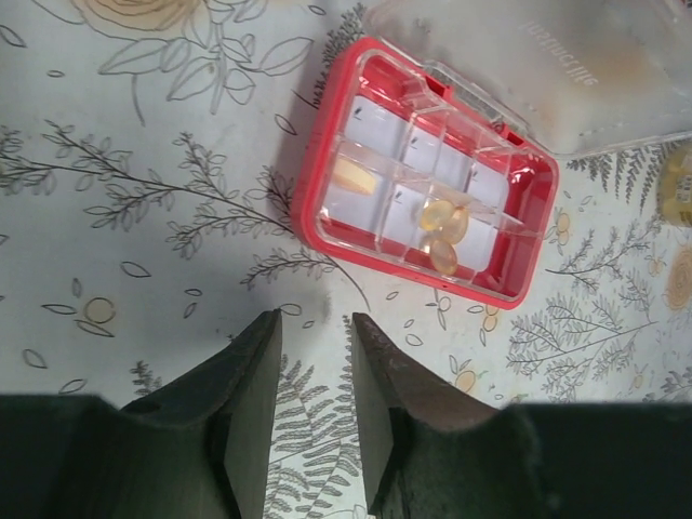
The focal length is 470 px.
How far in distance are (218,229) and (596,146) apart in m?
0.199

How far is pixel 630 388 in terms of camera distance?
0.309 m

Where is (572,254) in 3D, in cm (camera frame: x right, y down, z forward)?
(11.7, -0.2, 24.6)

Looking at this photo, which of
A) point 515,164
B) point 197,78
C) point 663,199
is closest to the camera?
point 197,78

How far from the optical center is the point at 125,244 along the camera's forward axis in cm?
12.3

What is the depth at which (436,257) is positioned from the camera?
7.05 inches

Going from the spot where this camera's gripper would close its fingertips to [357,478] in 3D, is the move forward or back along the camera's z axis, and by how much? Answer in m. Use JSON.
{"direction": "forward", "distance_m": 0.035}

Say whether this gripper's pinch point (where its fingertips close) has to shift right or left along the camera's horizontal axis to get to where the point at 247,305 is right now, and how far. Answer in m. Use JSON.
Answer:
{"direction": "left", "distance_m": 0.021}

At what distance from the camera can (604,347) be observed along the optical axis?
280 mm

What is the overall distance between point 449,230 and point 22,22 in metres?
0.145

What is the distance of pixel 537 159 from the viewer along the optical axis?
192 millimetres

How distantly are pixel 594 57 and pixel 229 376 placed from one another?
0.647 ft

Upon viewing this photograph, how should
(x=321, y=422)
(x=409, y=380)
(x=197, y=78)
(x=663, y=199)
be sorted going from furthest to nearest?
1. (x=663, y=199)
2. (x=321, y=422)
3. (x=197, y=78)
4. (x=409, y=380)

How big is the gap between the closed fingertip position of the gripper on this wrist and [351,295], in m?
0.025

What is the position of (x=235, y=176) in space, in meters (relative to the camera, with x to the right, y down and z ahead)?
(-0.033, -0.025, 0.138)

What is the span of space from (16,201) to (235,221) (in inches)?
2.21

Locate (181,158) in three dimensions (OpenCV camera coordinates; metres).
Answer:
(-0.046, -0.028, 0.128)

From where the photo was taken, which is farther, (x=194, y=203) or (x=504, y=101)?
(x=504, y=101)

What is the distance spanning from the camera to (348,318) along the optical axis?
0.170m

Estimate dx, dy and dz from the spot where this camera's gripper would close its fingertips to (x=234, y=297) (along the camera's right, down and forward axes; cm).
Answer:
(-2.4, -0.8, -0.6)

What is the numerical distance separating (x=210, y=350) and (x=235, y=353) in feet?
0.138

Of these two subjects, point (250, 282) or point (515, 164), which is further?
point (515, 164)

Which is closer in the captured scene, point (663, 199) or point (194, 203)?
point (194, 203)

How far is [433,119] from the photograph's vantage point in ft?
0.550

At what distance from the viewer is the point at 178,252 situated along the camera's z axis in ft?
0.430

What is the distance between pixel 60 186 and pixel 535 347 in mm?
220

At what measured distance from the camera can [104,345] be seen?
0.123 m
